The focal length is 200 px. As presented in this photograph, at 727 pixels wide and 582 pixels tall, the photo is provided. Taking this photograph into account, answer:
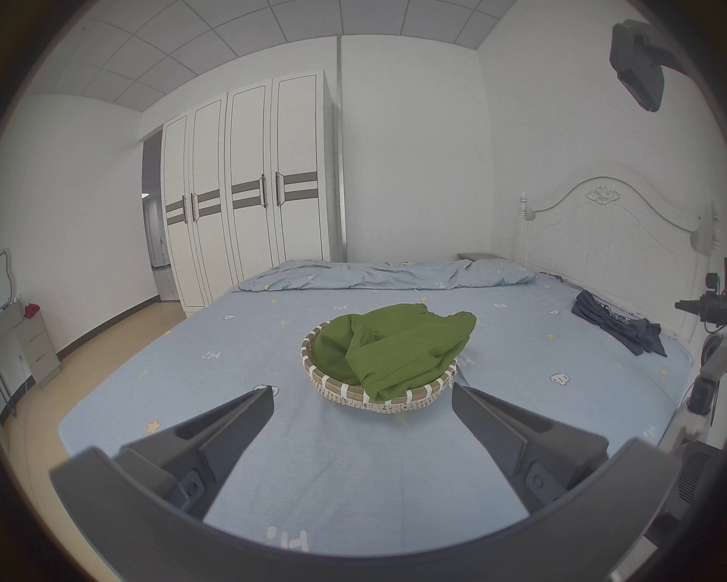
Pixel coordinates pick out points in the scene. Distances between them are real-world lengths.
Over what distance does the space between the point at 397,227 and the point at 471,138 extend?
48.63 inches

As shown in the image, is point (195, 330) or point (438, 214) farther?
point (438, 214)

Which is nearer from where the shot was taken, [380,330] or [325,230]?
[380,330]

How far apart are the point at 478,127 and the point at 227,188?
239.8cm

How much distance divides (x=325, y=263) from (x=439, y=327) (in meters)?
0.941

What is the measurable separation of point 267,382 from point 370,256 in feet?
5.495

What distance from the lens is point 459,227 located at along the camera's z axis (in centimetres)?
179.8

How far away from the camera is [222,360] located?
1.314ft

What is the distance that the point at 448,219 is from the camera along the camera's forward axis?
5.847 feet

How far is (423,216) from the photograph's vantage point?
5.844 ft

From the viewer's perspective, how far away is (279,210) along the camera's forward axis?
4.233ft

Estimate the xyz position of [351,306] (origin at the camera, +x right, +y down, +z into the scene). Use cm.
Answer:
(-4.2, 5.4, 71.5)

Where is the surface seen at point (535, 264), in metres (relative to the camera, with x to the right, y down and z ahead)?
(1.290, -0.200, 1.165)

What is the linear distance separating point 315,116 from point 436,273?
1339 millimetres

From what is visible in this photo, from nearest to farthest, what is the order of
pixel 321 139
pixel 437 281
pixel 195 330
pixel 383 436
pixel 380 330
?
pixel 383 436, pixel 380 330, pixel 195 330, pixel 437 281, pixel 321 139

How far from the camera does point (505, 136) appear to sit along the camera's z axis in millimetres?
1267

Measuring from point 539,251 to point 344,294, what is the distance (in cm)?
142.7

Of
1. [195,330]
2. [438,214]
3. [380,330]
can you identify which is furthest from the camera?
[438,214]

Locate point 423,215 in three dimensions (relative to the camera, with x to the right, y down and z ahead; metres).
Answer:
(0.580, -0.736, 1.775)

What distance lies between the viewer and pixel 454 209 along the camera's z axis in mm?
1748

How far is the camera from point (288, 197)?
1.263 m

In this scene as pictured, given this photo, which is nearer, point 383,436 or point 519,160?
point 383,436

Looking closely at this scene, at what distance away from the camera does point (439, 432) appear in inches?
9.57
